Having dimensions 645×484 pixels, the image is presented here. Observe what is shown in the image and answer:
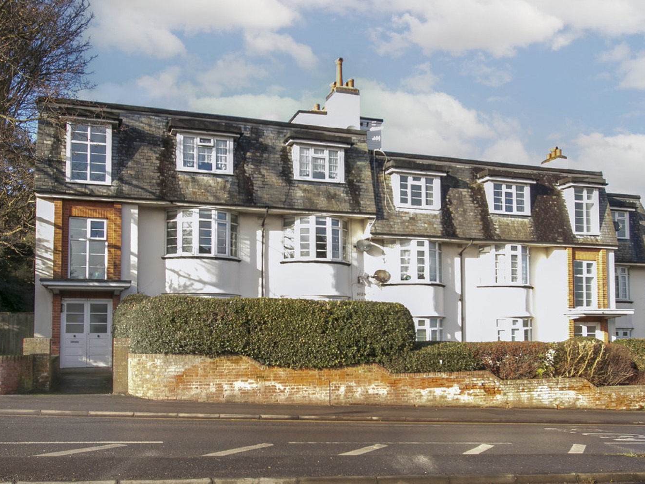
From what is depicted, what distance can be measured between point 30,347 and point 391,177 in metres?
14.4

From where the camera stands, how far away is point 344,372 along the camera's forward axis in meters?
18.8

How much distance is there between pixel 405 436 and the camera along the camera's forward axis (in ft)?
45.4

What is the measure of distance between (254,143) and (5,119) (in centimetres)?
809

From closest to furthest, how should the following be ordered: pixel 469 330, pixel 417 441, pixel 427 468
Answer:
pixel 427 468
pixel 417 441
pixel 469 330

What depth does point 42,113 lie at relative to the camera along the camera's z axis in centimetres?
2267

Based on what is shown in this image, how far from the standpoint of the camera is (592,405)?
20836mm

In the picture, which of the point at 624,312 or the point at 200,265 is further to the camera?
the point at 624,312

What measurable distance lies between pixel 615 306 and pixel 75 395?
22017 millimetres

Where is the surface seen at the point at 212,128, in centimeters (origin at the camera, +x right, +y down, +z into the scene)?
(-370, -381, 2435)

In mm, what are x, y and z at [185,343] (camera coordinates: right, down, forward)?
(-3318, 2459, 17533)

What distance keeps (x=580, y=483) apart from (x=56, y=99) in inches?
733

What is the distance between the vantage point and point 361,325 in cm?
1912

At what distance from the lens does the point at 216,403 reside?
1748 cm

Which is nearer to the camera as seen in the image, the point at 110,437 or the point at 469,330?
the point at 110,437

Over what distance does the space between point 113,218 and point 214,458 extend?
1400 centimetres

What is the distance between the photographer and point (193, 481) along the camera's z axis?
907 centimetres

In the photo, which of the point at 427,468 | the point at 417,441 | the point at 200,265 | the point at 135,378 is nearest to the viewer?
the point at 427,468

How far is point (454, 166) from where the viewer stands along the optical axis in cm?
2930

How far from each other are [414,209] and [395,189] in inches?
42.0

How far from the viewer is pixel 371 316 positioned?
763 inches

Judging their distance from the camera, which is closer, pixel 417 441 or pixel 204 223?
pixel 417 441

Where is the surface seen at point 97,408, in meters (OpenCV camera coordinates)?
(-4.85, 3.59, 15.68)
